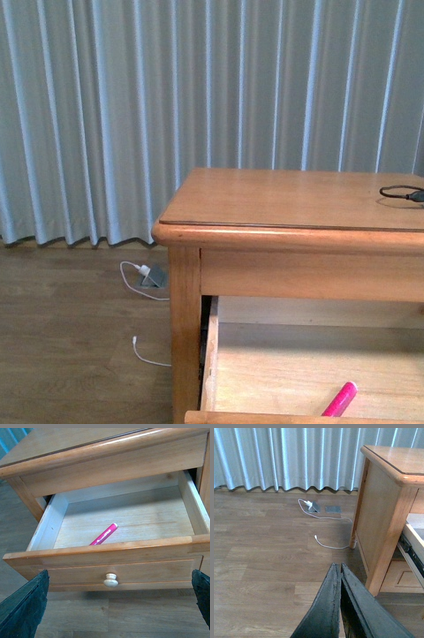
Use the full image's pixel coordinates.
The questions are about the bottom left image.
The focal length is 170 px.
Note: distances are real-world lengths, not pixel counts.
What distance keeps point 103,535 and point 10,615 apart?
0.353m

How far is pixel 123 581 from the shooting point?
1.067 feet

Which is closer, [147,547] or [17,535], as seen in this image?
[147,547]

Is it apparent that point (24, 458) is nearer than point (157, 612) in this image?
Yes

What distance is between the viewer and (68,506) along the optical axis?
0.545 m

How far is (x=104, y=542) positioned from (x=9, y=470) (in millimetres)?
255

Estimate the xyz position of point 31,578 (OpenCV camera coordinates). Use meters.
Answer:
(-0.149, 0.093, 0.350)

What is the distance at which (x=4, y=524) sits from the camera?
1.146m

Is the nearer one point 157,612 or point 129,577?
point 129,577

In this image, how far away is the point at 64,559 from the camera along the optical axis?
28.7cm

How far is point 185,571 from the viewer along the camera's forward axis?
282 millimetres

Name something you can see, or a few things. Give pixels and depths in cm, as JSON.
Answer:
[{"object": "pulled-out drawer", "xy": [120, 555], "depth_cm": 26.3}, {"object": "pink marker", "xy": [103, 534], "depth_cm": 41.7}]

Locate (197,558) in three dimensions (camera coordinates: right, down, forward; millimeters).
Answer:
(134, 37, 252)

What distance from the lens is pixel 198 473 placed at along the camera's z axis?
348mm

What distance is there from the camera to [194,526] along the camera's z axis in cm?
35.6

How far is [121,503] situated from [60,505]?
0.175m

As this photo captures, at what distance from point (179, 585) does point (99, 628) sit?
1.214 ft

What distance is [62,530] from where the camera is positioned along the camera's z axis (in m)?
0.477
